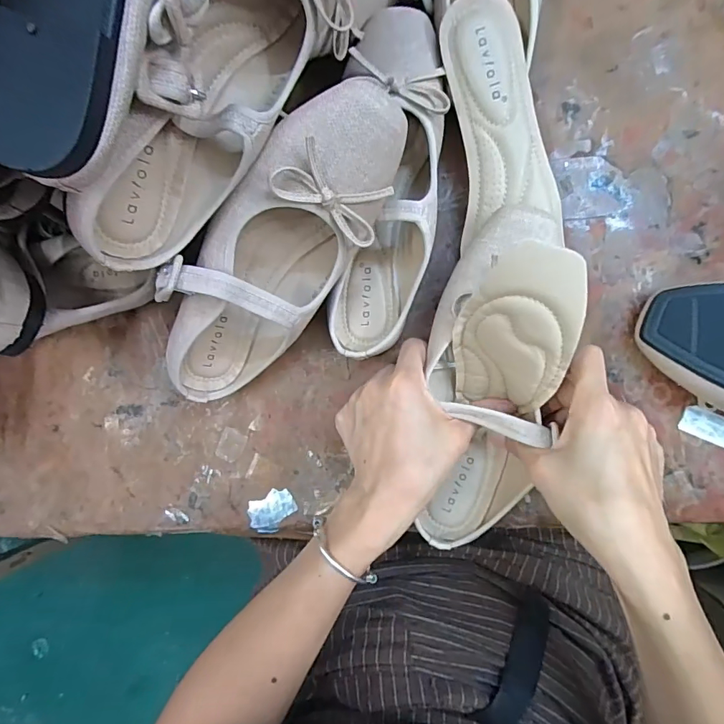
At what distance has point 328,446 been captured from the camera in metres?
0.369

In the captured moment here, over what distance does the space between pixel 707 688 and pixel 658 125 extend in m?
0.353

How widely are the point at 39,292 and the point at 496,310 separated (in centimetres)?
32.3

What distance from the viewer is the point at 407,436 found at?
0.289m

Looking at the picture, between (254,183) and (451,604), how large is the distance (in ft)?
1.112

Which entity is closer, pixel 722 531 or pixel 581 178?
pixel 581 178

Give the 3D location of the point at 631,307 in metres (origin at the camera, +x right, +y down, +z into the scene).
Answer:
(0.196, -0.039, 0.328)

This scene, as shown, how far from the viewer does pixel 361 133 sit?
25.4cm

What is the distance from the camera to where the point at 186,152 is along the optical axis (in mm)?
259

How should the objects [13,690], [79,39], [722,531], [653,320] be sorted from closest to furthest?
1. [79,39]
2. [653,320]
3. [722,531]
4. [13,690]

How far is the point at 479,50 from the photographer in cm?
29.8

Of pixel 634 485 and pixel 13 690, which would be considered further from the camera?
pixel 13 690

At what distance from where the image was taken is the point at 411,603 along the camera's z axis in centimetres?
35.6

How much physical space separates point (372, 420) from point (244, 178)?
169 millimetres

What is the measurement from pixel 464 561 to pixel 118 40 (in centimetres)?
41.8

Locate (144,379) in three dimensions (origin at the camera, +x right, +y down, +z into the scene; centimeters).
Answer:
(-18.7, 1.5, 38.9)

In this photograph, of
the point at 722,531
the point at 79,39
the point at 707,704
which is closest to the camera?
the point at 79,39

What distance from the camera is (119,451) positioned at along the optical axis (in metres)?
0.389

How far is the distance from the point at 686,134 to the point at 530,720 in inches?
16.55

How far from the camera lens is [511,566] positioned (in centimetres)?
38.8

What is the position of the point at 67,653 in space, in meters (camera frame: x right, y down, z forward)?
(-0.846, 0.838, 1.296)

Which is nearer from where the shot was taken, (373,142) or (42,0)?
(42,0)

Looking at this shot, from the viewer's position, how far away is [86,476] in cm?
39.7
